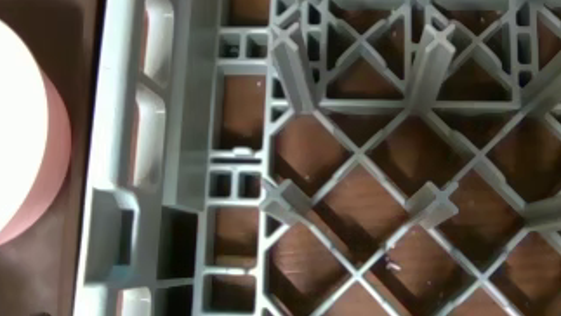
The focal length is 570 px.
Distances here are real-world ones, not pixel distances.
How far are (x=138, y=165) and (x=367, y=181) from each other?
11.1 centimetres

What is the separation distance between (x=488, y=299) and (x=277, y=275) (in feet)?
0.33

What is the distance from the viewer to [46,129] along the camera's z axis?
25.1cm

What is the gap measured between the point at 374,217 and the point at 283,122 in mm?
63

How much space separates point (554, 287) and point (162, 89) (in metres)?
0.20

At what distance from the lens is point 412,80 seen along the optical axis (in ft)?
0.77

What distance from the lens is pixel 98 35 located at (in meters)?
0.30

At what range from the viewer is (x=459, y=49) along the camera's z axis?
0.26 metres

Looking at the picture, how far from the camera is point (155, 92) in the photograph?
0.21 meters

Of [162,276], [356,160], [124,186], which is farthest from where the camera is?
[356,160]

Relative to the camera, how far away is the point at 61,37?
0.999 feet

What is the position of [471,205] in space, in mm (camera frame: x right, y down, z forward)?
(91, 23, 261)

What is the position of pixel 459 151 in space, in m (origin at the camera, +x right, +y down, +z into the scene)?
(0.083, -0.003, 0.255)

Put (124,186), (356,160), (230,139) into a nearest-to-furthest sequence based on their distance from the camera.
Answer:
(124,186)
(356,160)
(230,139)

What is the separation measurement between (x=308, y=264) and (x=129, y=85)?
0.12m

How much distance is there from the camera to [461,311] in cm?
25.5

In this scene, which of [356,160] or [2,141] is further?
[2,141]

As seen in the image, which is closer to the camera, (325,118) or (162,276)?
(162,276)

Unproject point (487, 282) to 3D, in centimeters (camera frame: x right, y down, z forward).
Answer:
(9.1, 5.5, 24.1)

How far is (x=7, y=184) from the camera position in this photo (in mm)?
291

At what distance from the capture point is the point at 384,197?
0.879 feet

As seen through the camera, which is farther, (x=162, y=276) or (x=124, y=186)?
(x=162, y=276)
